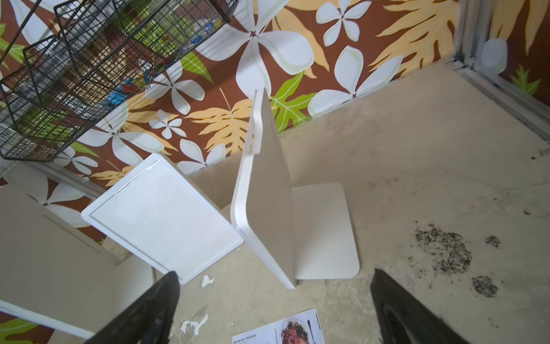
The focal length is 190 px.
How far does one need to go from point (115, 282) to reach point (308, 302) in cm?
48.8

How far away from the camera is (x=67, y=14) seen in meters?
0.370

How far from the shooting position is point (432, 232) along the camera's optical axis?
24.9 centimetres

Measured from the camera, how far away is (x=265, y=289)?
0.314 meters

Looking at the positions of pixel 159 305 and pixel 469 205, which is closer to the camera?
pixel 159 305

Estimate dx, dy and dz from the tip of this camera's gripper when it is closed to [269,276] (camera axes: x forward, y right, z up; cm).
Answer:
(22.9, -0.8, -11.3)

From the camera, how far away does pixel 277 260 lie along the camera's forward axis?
20.0cm

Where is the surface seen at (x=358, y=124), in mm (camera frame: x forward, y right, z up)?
(413, 182, 94)

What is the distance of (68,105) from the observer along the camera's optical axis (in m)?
0.508

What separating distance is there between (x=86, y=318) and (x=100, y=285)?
0.085m

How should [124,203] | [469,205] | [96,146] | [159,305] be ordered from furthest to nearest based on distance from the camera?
[96,146] → [124,203] → [469,205] → [159,305]

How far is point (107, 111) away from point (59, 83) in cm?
23.4

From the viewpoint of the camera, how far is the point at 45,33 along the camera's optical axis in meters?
0.392

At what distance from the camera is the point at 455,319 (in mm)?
199

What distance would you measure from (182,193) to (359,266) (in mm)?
290

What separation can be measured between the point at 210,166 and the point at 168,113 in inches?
7.25

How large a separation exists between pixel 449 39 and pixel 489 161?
0.292 meters

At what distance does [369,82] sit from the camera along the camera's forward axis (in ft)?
1.538

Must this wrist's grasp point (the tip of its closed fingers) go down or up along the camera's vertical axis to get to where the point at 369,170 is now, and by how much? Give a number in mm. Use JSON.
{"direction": "up", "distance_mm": 53}

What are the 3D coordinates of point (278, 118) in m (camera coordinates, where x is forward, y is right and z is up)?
(0.543, 0.013, 0.138)

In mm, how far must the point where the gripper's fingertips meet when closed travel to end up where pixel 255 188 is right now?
75

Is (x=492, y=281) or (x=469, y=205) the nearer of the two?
(x=492, y=281)

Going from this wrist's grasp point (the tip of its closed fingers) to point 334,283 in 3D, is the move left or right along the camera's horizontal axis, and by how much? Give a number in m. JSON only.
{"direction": "right", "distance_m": 0.085}

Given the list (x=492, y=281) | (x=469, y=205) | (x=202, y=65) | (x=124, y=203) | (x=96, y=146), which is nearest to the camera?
(x=492, y=281)

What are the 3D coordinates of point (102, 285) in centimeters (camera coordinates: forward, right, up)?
(43.8, -38.9, -24.2)

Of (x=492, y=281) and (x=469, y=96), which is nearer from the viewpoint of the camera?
(x=492, y=281)

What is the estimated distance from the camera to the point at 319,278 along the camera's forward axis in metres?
0.282
